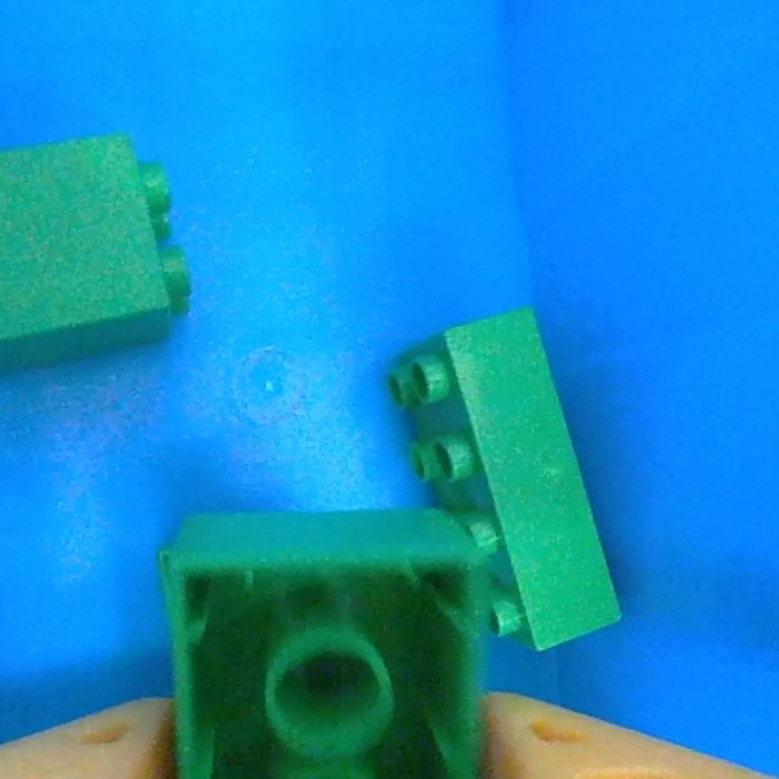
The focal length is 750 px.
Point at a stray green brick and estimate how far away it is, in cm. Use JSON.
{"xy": [46, 265], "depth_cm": 12.6}
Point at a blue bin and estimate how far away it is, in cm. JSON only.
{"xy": [679, 179], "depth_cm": 12.7}
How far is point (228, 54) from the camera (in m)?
0.16
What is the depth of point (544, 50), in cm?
16.1
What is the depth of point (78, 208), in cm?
12.7
